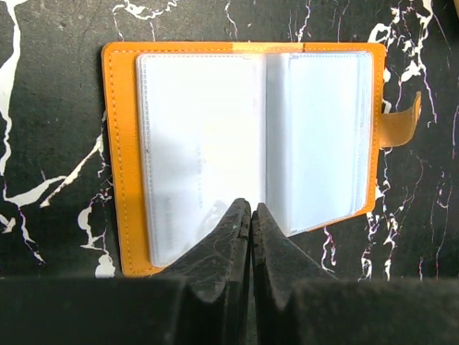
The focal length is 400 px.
Q1. What side-to-side motion aligns the claw with the card holder located at (204, 140)? In m, please.
A1. left: 0.021 metres

Q2. From the tips of the fingers, how far forward along the approach axis is the card holder located at (204, 140)? In m, please.
A2. around 0.041 metres

